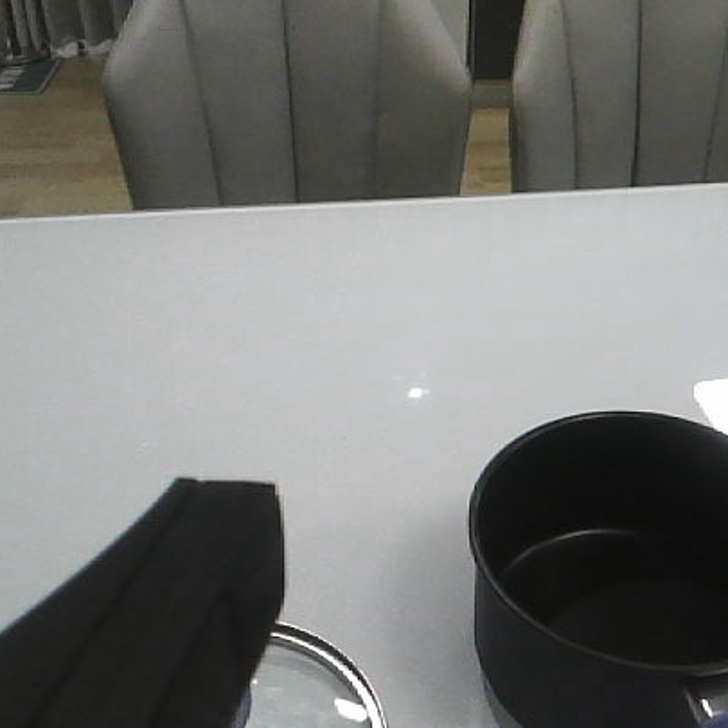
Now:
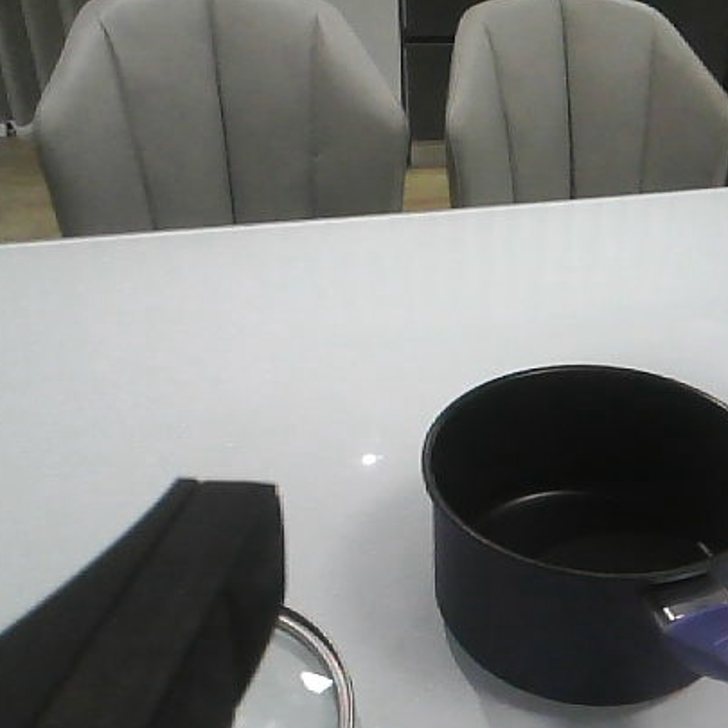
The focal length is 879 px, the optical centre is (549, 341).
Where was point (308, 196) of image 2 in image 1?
[370, 157]
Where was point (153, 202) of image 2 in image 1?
[217, 159]
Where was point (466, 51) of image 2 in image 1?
[537, 13]
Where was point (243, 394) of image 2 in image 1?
[298, 396]
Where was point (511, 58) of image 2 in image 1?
[581, 21]
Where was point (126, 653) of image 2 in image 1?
on the gripper
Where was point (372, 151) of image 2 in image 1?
[436, 116]
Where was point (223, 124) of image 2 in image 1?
[289, 81]
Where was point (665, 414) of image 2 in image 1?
[716, 469]
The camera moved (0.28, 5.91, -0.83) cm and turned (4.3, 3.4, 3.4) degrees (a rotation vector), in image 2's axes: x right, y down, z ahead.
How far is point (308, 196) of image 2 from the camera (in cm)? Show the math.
In image 1: (370, 157)
Lens distortion: small
Without the rotation = (370, 157) rotated by (-4.3, -3.4, -3.4) degrees = (309, 235)
Disparity in y = 235 - 196 = 39 px
Pixels from centre = 235 - 341 = -106 px
Depth = (focal length * move down - pixels from centre * move ahead) / disparity = (879 * 5.91 - (-106) * (-0.83)) / 39 = (5194.89 - 87.98) / 39 = 5106.91 / 39 = 130.9 cm
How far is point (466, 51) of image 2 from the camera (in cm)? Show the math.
In image 1: (537, 13)
Lens distortion: small
Without the rotation = (537, 13) rotated by (-4.3, -3.4, -3.4) degrees = (469, 88)
Disparity in y = 88 - 51 = 37 px
Pixels from centre = 88 - 341 = -253 px
Depth = (focal length * move down - pixels from centre * move ahead) / disparity = (879 * 5.91 - (-253) * (-0.83)) / 37 = (5194.89 - 209.99) / 37 = 4984.9 / 37 = 134.7 cm
